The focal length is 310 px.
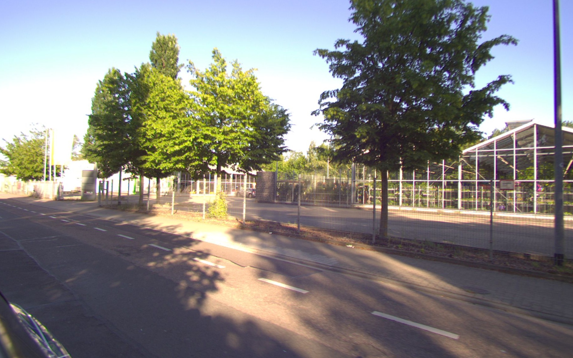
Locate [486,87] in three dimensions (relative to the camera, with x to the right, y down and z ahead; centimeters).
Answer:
(483, -216, 749)

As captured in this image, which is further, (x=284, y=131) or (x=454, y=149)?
(x=284, y=131)

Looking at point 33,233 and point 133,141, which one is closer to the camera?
point 33,233

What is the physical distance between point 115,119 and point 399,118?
14761 mm

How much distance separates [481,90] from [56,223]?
489 inches

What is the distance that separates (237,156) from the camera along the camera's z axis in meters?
14.0

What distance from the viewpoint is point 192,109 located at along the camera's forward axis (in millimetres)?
13242

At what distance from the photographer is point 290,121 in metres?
13.1

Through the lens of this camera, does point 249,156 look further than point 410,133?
Yes

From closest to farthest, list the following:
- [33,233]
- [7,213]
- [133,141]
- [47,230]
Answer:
[33,233]
[47,230]
[7,213]
[133,141]

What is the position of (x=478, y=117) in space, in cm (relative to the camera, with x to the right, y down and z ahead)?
(500, -155, 810)

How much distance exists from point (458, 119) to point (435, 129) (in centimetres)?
188

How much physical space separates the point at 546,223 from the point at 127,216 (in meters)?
18.7

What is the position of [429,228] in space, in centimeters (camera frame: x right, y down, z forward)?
(533, 178, 1164)

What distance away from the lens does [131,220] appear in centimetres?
1140

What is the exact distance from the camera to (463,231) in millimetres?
10530

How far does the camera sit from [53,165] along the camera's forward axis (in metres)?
35.2

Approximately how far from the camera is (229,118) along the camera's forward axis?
12.9 metres

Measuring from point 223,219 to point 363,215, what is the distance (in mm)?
8685

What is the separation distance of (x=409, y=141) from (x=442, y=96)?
1800 millimetres

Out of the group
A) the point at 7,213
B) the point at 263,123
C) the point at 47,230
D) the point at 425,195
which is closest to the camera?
the point at 47,230

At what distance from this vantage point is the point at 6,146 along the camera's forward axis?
36.8 m

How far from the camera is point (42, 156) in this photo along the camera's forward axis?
34.6 metres
